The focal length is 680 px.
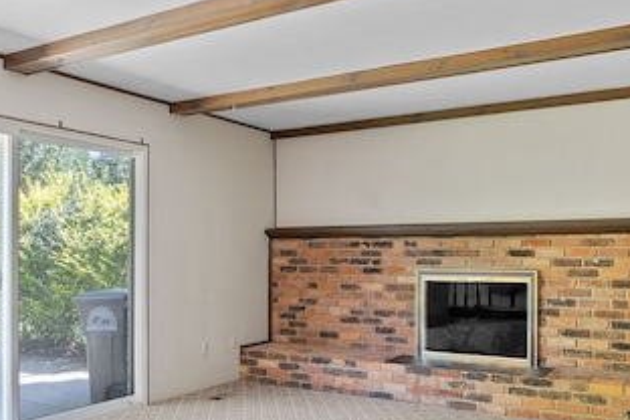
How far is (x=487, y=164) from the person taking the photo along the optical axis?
229 inches

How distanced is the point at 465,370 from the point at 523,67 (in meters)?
2.26

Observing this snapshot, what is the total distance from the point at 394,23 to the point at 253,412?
289 centimetres

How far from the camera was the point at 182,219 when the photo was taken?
555 centimetres

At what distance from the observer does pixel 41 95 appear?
439 cm

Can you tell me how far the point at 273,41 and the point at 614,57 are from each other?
219 cm

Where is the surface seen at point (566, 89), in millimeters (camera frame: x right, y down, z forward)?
(1870, -892, 5380)

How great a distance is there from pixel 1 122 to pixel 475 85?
3.32 m

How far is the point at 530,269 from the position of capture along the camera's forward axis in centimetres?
548

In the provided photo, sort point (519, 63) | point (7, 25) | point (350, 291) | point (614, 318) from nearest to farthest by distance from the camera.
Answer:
point (7, 25)
point (519, 63)
point (614, 318)
point (350, 291)

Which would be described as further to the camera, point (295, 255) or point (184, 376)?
point (295, 255)

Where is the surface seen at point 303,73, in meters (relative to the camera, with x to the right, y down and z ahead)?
(-0.09, -0.94, 4.77)

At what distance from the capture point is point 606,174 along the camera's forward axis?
5.41 m

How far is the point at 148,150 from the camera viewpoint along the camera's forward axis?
525 cm

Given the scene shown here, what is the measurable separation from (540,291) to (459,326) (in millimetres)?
696

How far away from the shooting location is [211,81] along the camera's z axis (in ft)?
16.0

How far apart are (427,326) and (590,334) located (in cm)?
125

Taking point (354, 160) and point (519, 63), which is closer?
point (519, 63)

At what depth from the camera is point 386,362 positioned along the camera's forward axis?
558 centimetres

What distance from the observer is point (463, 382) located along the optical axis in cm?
518

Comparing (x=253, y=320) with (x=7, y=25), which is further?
(x=253, y=320)

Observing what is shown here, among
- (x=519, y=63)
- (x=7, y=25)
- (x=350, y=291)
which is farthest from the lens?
(x=350, y=291)

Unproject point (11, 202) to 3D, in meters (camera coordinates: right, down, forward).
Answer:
(-1.93, -0.04, 4.12)
